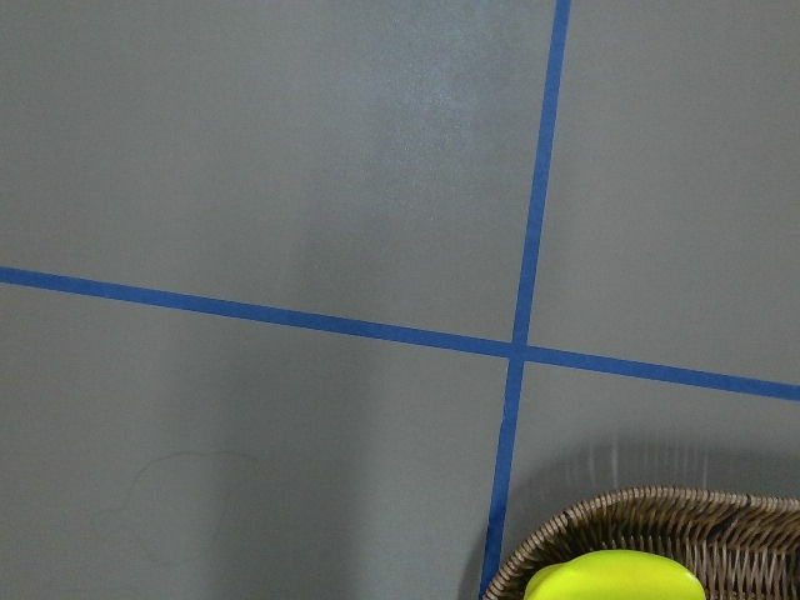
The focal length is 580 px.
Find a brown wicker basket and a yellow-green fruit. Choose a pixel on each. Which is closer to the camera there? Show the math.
Brown wicker basket: at (738, 540), depth ≈ 35.0 cm
Yellow-green fruit: at (604, 574), depth ≈ 30.8 cm
Comparison: 30.8 < 35.0
Closer to the camera: yellow-green fruit
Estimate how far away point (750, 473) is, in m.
0.370
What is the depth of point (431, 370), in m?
0.374
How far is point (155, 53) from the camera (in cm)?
39.6
